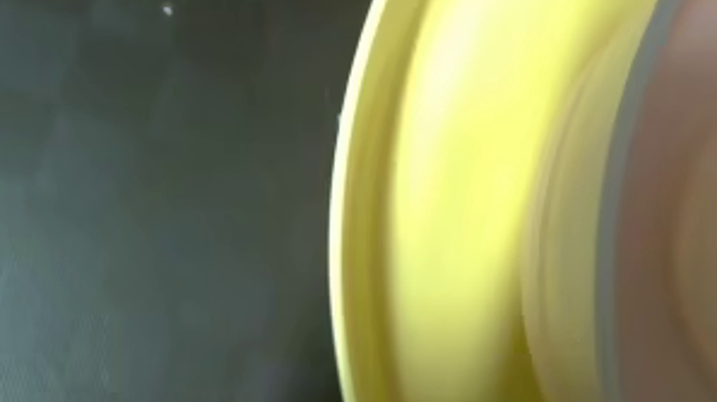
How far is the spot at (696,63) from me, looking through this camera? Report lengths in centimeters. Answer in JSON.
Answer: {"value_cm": 11}
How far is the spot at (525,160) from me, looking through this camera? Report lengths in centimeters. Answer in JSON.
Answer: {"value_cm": 11}
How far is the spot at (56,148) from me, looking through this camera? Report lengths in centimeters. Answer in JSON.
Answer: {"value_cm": 11}
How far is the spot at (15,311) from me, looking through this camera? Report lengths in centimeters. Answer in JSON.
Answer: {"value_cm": 11}
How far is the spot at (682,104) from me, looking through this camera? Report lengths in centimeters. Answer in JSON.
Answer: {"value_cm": 11}
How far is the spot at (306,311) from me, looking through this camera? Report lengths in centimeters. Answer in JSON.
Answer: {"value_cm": 12}
